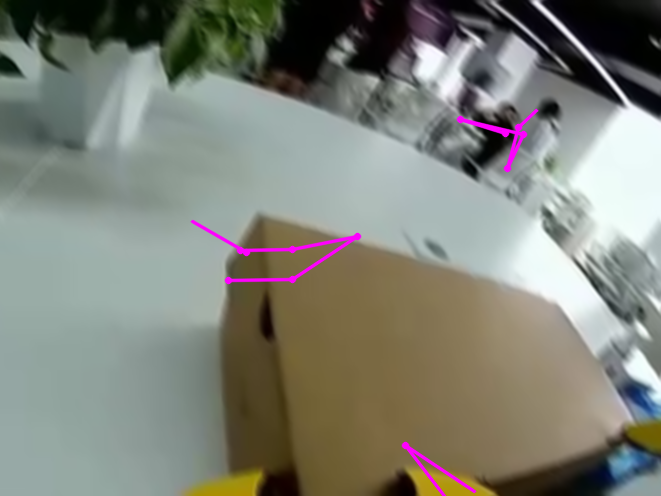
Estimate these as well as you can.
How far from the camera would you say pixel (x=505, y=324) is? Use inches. It's roughly 8.6 in from the lens.
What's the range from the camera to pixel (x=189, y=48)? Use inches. 10.7 in or so.
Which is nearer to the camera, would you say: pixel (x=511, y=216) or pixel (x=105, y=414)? Pixel (x=105, y=414) is closer to the camera.
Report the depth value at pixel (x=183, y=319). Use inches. Around 9.7 in.
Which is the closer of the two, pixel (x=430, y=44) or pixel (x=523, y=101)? That would be pixel (x=430, y=44).
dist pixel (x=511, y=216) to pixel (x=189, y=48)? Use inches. Around 37.8 in, point to point.
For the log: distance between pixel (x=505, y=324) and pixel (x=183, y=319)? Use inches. Somewhere around 8.3 in.
